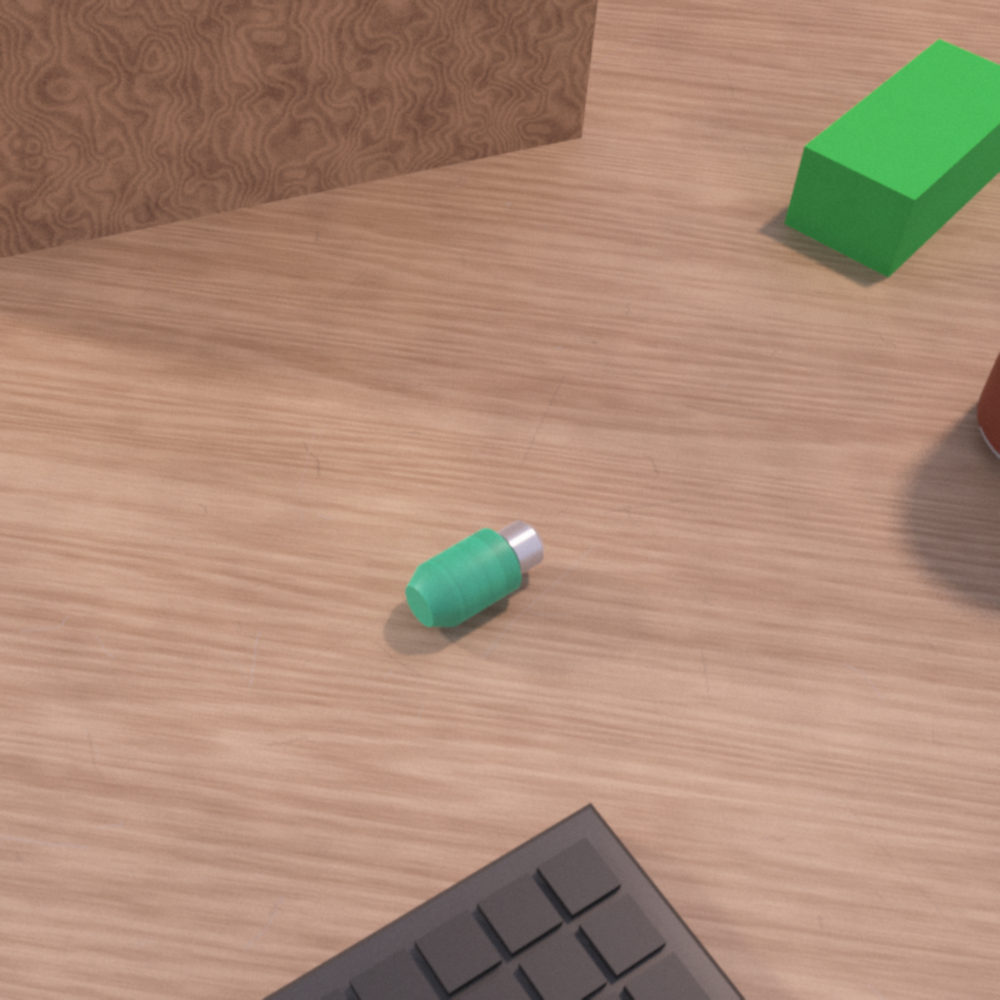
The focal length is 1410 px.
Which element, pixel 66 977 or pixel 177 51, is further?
pixel 177 51

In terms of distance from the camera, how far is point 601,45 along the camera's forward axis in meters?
0.673

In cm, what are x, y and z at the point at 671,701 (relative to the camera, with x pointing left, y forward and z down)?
(-5.2, 42.9, 6.1)

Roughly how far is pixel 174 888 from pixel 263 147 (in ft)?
0.992

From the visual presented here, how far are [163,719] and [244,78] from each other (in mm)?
253

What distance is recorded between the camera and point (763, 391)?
1.711 feet

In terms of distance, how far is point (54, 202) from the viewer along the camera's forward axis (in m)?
0.538

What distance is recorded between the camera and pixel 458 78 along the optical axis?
57.2cm

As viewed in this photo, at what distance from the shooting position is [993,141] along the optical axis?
58.6 cm

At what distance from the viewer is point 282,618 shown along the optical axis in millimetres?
441

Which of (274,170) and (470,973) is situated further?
(274,170)

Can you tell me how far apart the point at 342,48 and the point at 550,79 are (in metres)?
0.096

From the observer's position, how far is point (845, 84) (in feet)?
2.173

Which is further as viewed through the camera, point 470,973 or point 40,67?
point 40,67

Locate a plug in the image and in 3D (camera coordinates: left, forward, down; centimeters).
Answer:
(473, 574), at (0.8, 43.1, 2.3)

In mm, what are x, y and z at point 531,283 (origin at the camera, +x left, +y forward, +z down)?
(-12, 554, -85)

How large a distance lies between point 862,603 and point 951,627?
29mm

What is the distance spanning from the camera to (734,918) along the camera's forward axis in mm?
384
